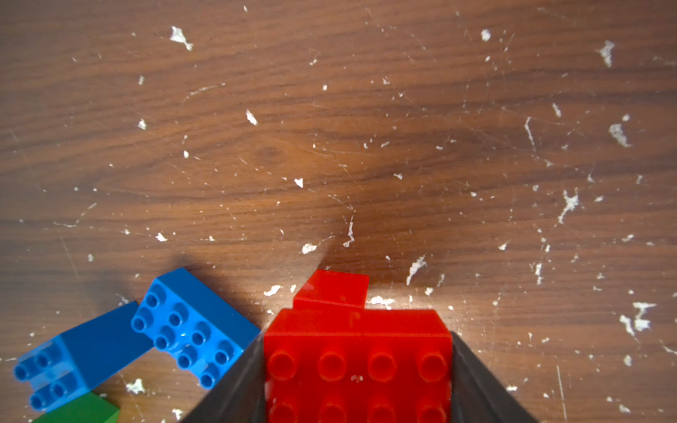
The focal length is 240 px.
the spot at pixel (x=325, y=186) ↔ the spot at pixel (x=524, y=157) distance (cm) ... 10
distance between the spot at pixel (x=353, y=62) and the spot at pixel (x=566, y=160) (cm) ... 12
real distance the spot at pixel (x=465, y=180) to the spot at pixel (x=557, y=16) (cm) ... 8
the spot at pixel (x=353, y=62) camera depth (cm) ... 13
the spot at pixel (x=325, y=186) distance from lens (cm) ... 14
the spot at pixel (x=557, y=16) range from camera (cm) ... 11
